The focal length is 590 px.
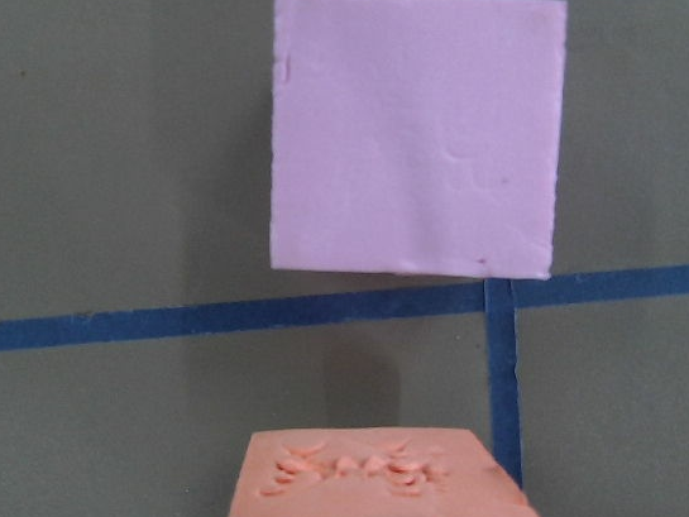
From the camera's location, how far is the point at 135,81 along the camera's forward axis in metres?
0.180

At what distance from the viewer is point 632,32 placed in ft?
0.611

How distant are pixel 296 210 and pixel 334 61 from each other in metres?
0.032

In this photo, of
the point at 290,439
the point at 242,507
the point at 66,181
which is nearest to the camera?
the point at 242,507

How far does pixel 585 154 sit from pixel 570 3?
0.047m

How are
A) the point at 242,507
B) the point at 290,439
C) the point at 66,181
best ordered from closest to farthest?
the point at 242,507
the point at 290,439
the point at 66,181

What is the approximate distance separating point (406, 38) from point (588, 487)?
0.159 metres

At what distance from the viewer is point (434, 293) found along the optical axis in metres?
0.190

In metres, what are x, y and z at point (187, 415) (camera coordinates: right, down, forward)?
(-0.051, 0.051, 0.189)

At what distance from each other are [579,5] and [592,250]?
0.251 ft

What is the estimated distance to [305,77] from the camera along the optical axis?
0.125 metres

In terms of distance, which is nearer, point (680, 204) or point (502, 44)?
point (502, 44)

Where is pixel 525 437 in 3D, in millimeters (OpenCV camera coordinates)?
(60, 60, 195)

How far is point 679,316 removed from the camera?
0.638 feet

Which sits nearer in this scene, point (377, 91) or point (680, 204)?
point (377, 91)

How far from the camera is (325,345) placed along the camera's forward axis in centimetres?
18.9

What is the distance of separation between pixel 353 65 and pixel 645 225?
0.393 ft

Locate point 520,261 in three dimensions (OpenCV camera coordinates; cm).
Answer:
(3.9, 0.1, 13.0)

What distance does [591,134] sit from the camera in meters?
0.188

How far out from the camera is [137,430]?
0.618 feet

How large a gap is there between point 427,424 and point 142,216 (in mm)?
114

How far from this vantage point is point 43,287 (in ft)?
0.602

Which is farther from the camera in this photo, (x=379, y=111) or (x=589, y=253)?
(x=589, y=253)
